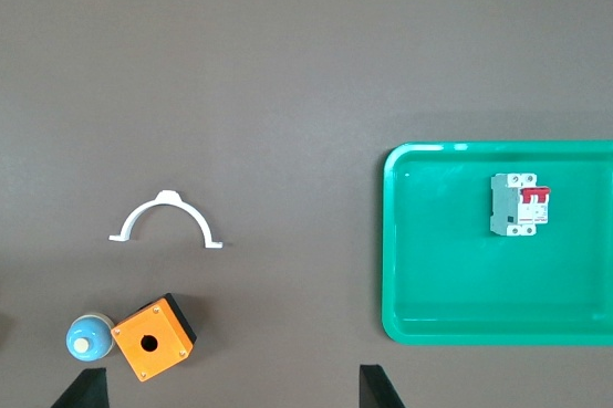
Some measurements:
Does the circuit breaker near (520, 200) measure less than 20 cm in width? -> yes
If the robot picked up the green tray near (461, 283) and carried it over to the circuit breaker, would it move up or down in the image? -> up
Which side of the image should the circuit breaker move toward to become horizontally centred? -> left
